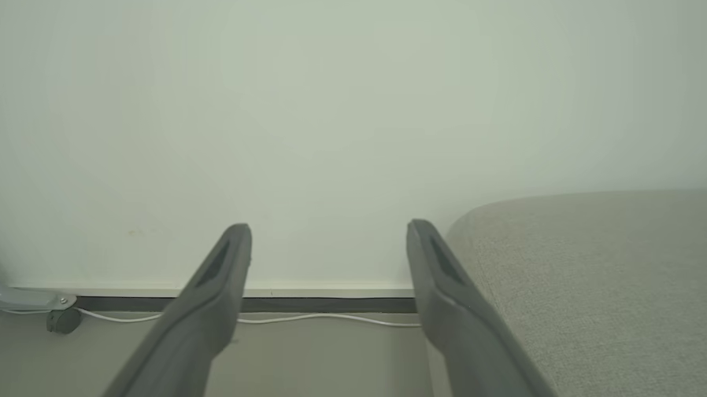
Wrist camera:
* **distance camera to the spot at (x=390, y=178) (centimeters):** 67.4
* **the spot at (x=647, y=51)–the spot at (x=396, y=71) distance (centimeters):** 34.7
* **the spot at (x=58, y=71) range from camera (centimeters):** 58.4
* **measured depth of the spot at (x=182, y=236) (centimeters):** 75.1
